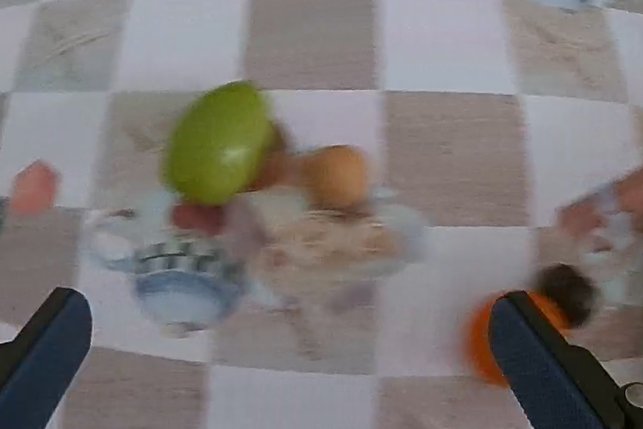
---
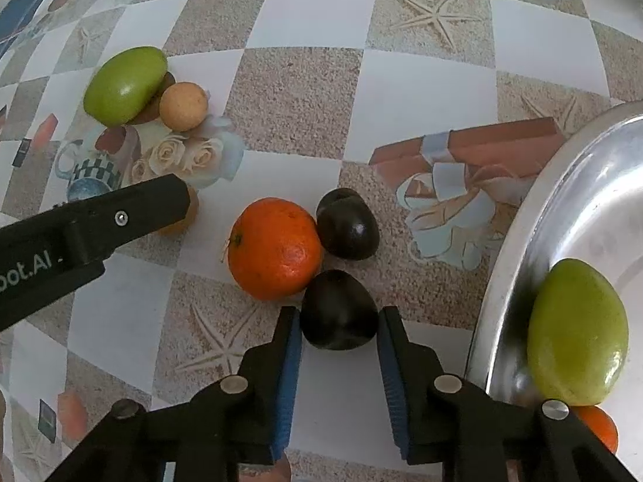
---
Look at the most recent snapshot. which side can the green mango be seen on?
right
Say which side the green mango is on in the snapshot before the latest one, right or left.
left
